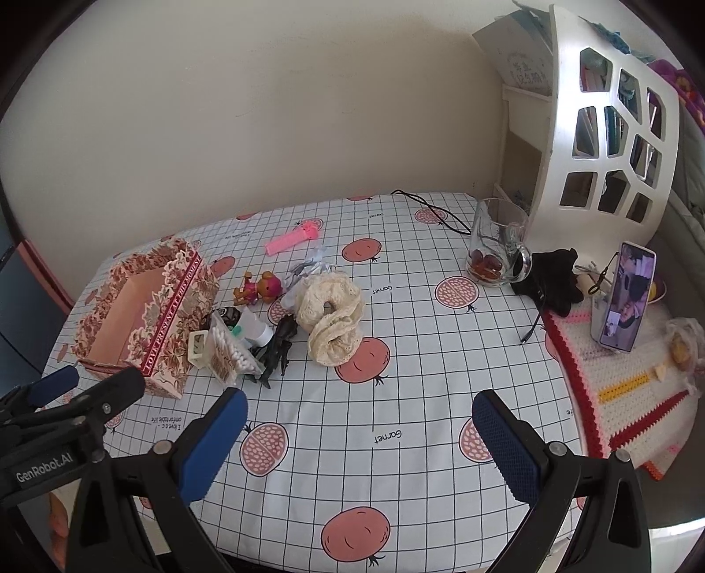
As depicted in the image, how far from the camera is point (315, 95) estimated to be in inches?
17.91

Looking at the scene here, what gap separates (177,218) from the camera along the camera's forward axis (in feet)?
2.239

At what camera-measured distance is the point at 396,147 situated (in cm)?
55.7

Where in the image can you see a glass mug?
[498, 247]

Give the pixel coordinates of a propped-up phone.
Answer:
[624, 298]

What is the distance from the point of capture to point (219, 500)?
23.2 cm

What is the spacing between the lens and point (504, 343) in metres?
0.323

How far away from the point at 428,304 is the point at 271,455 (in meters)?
0.288

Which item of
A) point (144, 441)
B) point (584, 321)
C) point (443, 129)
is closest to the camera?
point (144, 441)

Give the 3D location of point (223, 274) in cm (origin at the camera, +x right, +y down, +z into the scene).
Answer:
(-26.6, -7.1, 48.6)

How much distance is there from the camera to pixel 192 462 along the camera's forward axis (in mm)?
62

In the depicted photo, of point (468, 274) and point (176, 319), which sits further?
point (468, 274)

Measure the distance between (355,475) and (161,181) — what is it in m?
0.869

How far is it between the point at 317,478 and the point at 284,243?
40.3 centimetres

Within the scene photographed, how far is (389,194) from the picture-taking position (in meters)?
0.599

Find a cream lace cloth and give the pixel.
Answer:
(331, 318)

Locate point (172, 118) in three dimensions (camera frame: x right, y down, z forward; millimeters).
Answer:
(-478, -496, 439)

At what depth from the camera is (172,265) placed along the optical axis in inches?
13.24

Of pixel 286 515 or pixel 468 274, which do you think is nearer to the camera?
pixel 286 515

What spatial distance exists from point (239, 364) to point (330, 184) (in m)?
0.522
